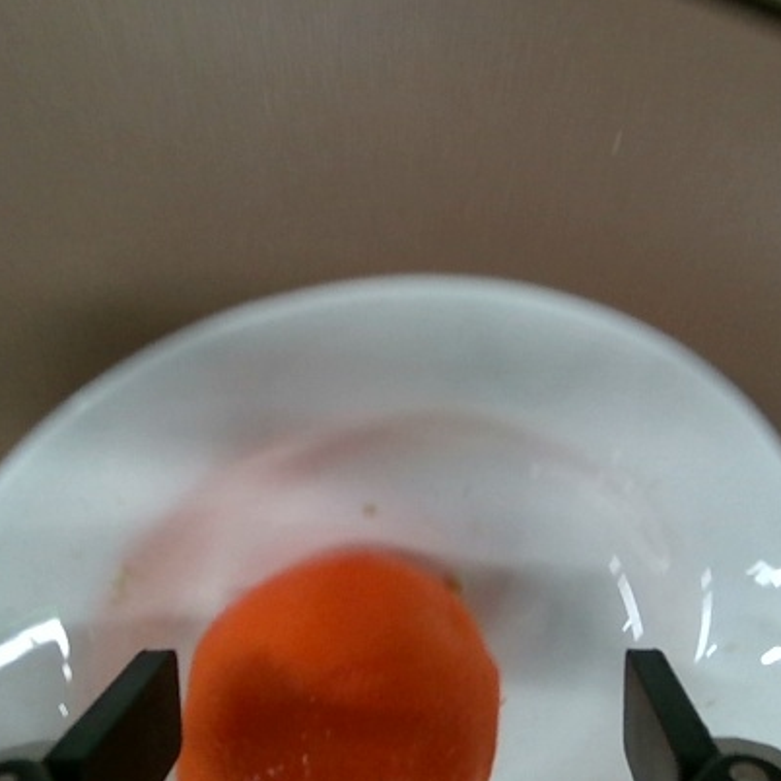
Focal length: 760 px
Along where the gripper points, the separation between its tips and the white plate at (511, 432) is 3.1 centimeters.
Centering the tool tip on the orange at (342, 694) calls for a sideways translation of 1.2 centimeters to the left.
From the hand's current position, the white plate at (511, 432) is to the right.
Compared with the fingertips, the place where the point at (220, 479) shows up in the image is higher.
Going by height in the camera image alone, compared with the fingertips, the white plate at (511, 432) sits higher.
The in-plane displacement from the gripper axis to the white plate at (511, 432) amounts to 2.6 centimeters to the right and 4.7 centimeters up.
